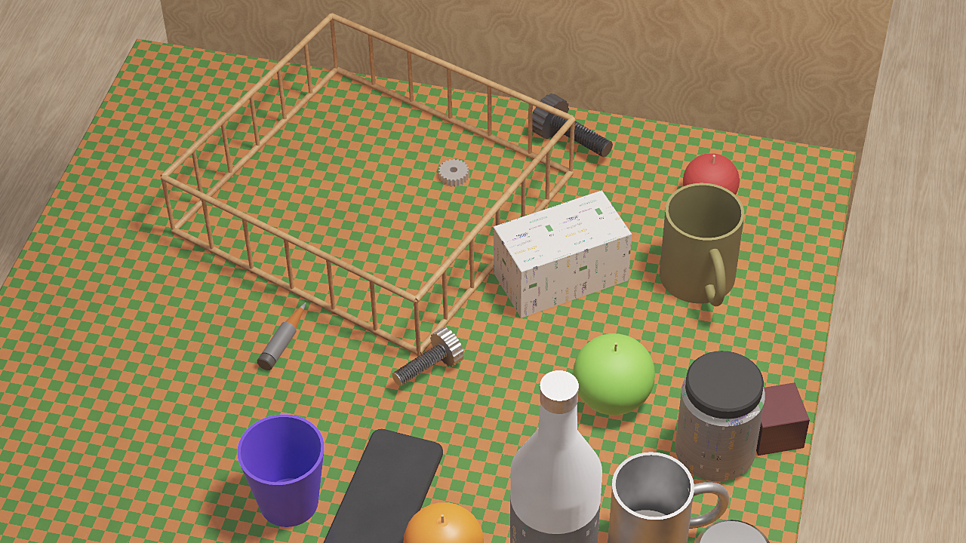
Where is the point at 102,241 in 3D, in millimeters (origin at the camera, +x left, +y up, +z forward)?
(403, 32, 1963)

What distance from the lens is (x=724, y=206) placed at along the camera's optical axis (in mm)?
1886

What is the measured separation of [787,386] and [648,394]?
0.132 metres

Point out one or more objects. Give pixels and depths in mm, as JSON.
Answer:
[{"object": "gear", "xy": [453, 173], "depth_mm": 2011}, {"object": "block", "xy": [782, 420], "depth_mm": 1742}]

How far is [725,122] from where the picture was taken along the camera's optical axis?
219.0cm

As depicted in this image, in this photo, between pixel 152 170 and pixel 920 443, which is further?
pixel 920 443

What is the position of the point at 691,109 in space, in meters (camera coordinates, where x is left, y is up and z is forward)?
(-0.246, 0.191, 2.188)

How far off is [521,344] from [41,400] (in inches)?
18.80

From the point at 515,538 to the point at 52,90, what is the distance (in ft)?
6.604

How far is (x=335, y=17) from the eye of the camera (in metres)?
2.066

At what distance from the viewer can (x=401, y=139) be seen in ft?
6.760

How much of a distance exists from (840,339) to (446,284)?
1.257m

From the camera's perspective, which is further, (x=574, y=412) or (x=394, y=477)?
(x=394, y=477)

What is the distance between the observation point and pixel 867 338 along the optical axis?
2.939 m

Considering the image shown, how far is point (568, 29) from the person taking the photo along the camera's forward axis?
214.1cm

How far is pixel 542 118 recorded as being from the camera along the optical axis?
6.653 ft

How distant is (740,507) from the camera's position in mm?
1732

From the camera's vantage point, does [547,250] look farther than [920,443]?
No
